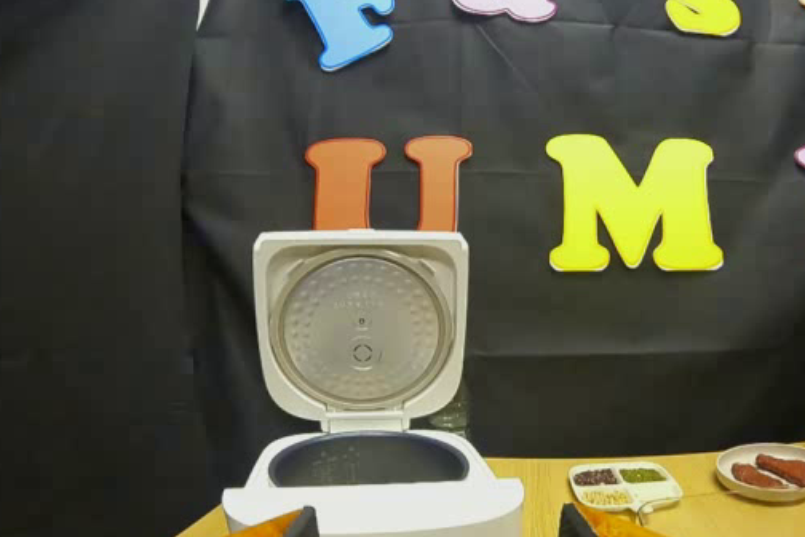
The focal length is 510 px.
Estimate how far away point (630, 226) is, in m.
0.889
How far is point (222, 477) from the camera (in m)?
0.921
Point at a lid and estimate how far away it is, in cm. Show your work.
Position in the image: (366, 286)
Edges: (257, 330), (463, 330)
Apparent size = 463 - 257 = 206 px
Actual size ≈ 22.4 cm
Depth = focal length * actual size / apparent size = 510 * 22.4 / 206 = 55.5 cm
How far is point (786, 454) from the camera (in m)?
0.682
